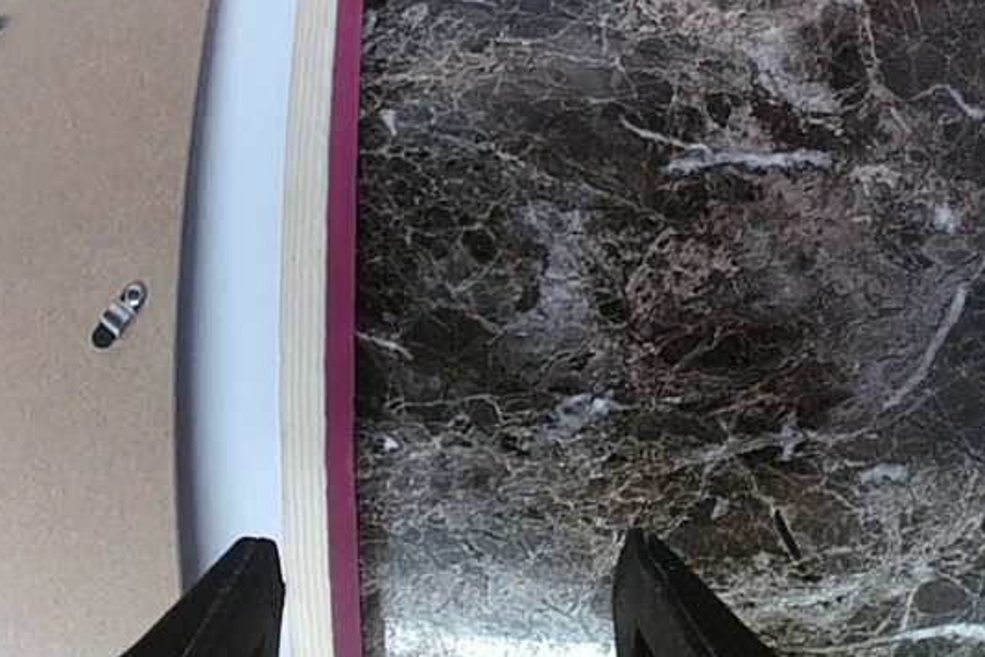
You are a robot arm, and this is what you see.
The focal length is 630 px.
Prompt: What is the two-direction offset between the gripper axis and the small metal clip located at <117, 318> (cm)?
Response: left 9.4; up 0.0

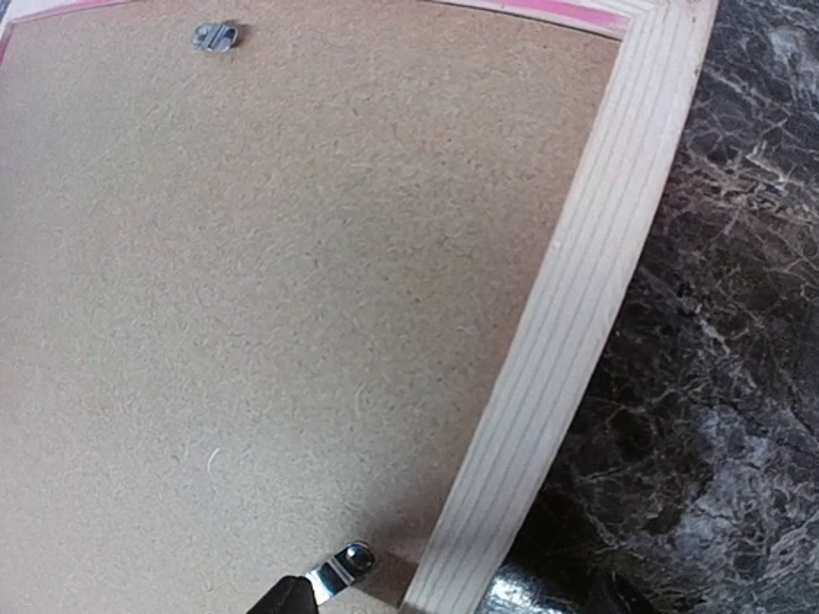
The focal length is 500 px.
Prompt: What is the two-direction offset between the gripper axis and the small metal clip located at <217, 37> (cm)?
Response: left 6.9; up 12.0

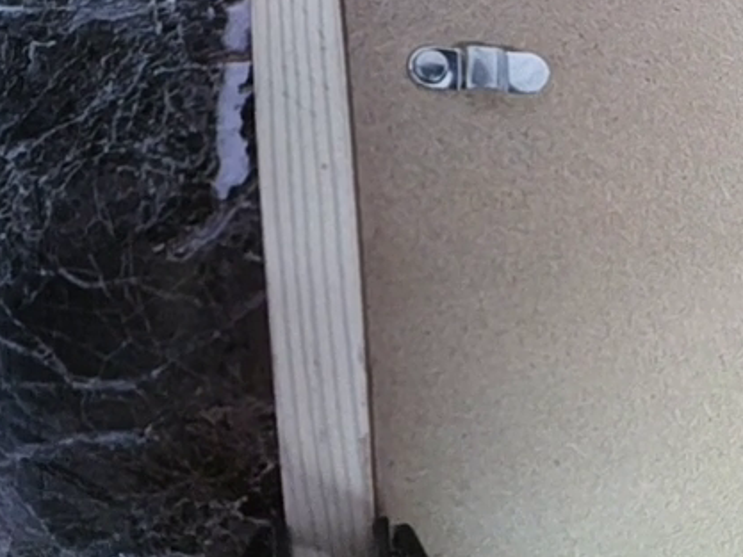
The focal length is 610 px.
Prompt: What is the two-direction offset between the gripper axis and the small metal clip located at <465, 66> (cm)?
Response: right 2.4; up 7.1

